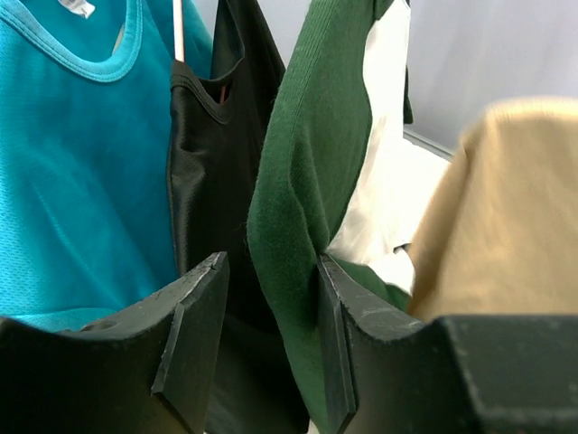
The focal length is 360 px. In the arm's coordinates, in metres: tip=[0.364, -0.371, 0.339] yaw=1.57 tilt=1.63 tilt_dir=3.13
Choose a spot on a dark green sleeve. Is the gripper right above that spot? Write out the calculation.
Dark green sleeve: at (298, 208)
Spot straight below the gripper: (269, 260)
Offset right in the picture: about 0.014 m
Offset up in the picture: about 0.001 m
Picture right, in the arm's axes = (cos(yaw), sin(yaw)) = (cos(1.57), sin(1.57)) = (0.001, 1.000)
Picture up, in the arm's axes = (-sin(yaw), cos(yaw)) = (-1.000, 0.001)
Move = offset right * picture right + offset up * picture up = 0.014 * (0.001, 1.000) + 0.001 * (-1.000, 0.001) = (-0.001, 0.014) m
New position = tip + move = (0.364, -0.371) + (-0.001, 0.014) = (0.363, -0.357) m
Distance to move = sqrt((-0.001)^2 + 0.014^2) = 0.014 m
Lined up (within 0.02 m)? 0.014 < 0.02, so yes
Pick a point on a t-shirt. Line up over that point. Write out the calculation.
T-shirt: at (506, 218)
Spot straight below the gripper: (269, 260)
Offset right in the picture: about 0.153 m
Offset up in the picture: about 0.080 m
Picture right, in the arm's axes = (cos(yaw), sin(yaw)) = (cos(1.57), sin(1.57)) = (0.001, 1.000)
Picture up, in the arm's axes = (-sin(yaw), cos(yaw)) = (-1.000, 0.001)
Move = offset right * picture right + offset up * picture up = 0.153 * (0.001, 1.000) + 0.080 * (-1.000, 0.001) = (-0.080, 0.153) m
New position = tip + move = (0.364, -0.371) + (-0.080, 0.153) = (0.284, -0.218) m
Distance to move = sqrt((-0.080)^2 + 0.153^2) = 0.173 m
Already lined up (within 0.02 m)? 0.173 >= 0.02, so no
